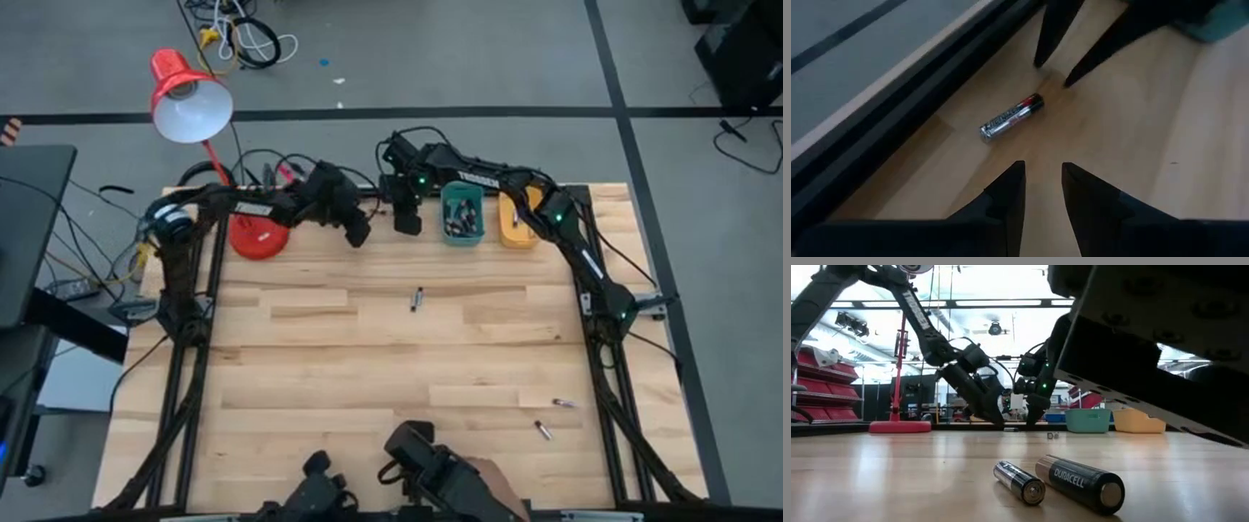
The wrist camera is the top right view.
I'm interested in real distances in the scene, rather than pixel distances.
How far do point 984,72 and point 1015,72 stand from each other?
0.020 m

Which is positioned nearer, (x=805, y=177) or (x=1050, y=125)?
(x=805, y=177)

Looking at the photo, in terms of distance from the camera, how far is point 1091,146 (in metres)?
0.140

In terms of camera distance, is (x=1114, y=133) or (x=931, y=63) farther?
(x=1114, y=133)

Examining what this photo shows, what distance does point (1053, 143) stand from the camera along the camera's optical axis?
13.7 centimetres

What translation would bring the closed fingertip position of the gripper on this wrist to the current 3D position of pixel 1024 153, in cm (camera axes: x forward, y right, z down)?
(2.2, -0.9, -0.7)

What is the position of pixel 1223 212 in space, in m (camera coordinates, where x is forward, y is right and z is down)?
(0.136, 0.119, 0.048)

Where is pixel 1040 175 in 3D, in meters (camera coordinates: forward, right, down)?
(0.128, 0.010, 0.025)

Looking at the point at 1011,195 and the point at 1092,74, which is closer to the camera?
the point at 1011,195

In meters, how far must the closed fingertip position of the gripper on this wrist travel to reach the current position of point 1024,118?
0.042

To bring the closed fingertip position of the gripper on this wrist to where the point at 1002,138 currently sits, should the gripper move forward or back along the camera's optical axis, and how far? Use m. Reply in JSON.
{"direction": "forward", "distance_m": 0.024}

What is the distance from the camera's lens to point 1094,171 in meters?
0.134

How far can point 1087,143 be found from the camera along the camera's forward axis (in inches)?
5.53

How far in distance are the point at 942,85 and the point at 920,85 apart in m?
0.012

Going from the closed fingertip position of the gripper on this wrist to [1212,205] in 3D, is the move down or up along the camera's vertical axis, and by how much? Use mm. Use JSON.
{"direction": "down", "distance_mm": 25}

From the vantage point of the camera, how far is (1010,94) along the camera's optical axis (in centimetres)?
14.6

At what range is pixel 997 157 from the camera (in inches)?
5.04

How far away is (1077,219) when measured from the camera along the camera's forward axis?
8.5 cm

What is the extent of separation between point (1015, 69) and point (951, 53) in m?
0.044

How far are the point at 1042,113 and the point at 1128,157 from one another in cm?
5.9

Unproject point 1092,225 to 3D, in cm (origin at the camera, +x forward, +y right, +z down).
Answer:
(7.2, 2.2, 3.0)

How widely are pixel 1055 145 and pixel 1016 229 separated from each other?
0.069 m

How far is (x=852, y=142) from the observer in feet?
0.329

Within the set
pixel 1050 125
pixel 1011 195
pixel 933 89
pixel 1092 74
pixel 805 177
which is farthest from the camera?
pixel 1092 74

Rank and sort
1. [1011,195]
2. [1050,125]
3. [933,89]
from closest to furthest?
[1011,195], [933,89], [1050,125]

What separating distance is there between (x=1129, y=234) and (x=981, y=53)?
125 millimetres

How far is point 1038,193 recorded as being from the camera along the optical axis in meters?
0.123
